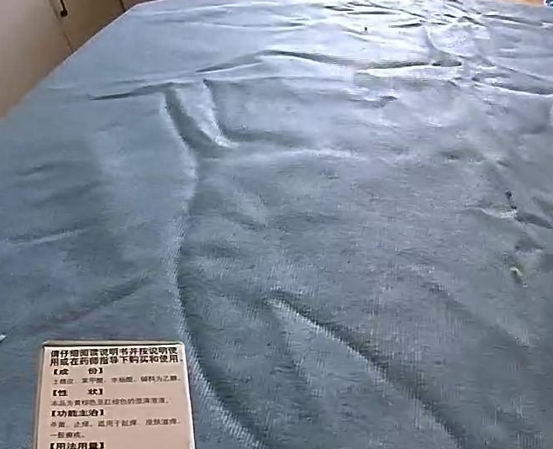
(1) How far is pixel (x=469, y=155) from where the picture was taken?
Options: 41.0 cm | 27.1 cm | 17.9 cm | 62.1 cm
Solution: 27.1 cm
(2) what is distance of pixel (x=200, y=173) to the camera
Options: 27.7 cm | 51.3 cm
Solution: 27.7 cm
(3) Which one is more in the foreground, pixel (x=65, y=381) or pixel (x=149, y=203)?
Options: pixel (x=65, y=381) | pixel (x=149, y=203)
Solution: pixel (x=65, y=381)
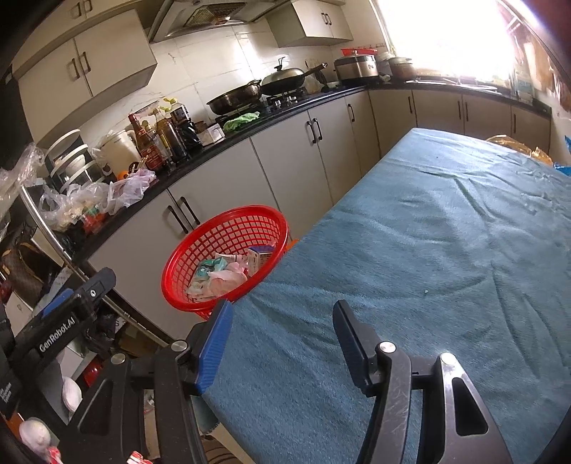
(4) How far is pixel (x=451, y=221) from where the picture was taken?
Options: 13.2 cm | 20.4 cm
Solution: 20.4 cm
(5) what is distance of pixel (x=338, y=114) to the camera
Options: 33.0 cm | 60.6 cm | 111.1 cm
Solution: 111.1 cm
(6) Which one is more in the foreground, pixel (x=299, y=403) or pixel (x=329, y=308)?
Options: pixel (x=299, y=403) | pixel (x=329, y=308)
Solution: pixel (x=299, y=403)
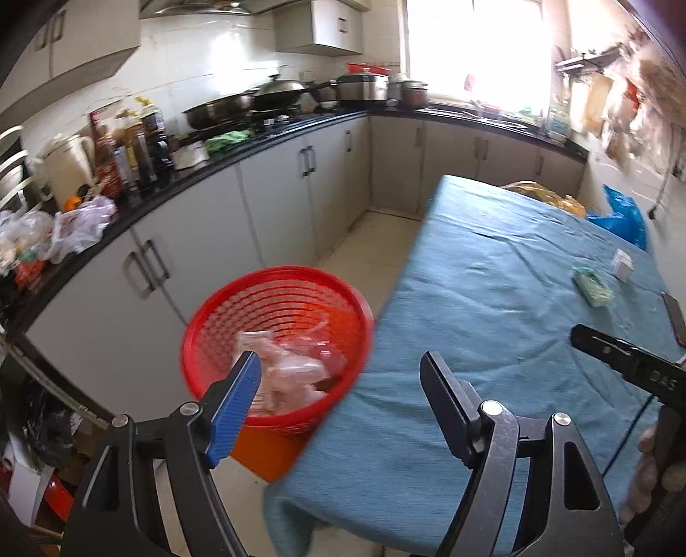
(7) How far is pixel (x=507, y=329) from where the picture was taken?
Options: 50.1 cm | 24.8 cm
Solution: 24.8 cm
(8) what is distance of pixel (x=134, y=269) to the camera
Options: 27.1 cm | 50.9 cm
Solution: 50.9 cm
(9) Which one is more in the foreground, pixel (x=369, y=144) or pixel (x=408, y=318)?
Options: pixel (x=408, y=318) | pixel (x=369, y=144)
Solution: pixel (x=408, y=318)
